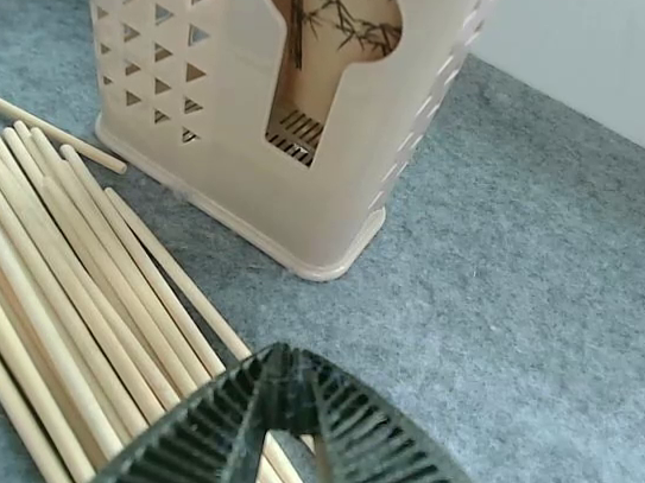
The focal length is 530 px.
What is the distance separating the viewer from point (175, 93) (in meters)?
0.22

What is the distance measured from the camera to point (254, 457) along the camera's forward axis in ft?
0.33

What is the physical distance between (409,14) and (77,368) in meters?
0.15

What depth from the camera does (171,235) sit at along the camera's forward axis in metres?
0.24

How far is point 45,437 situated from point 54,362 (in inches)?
0.93

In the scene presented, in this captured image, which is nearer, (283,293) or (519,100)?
(283,293)

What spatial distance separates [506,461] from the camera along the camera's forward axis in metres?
0.21

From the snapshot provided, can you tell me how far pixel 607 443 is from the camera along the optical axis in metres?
0.23

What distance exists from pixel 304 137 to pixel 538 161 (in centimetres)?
21.9

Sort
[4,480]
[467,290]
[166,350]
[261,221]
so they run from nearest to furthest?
[4,480]
[166,350]
[261,221]
[467,290]

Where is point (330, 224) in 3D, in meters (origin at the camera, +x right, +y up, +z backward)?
(0.003, 0.007, -0.219)

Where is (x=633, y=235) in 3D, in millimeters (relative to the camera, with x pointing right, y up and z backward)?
(193, 4, -333)

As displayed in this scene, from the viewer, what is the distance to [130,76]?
22.5 centimetres

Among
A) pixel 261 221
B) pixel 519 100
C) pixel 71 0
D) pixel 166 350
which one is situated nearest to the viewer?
pixel 166 350

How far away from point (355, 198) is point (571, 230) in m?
0.18

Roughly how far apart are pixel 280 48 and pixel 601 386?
0.21 m

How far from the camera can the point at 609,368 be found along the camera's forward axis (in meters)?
0.26

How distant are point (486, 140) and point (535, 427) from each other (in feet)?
0.65

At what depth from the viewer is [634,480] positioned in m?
0.22

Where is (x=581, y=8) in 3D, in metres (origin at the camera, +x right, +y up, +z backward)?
(0.182, 0.164, -0.382)

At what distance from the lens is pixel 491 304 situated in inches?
10.33

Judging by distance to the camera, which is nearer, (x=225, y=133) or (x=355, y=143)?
(x=355, y=143)

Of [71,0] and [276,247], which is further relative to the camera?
[71,0]
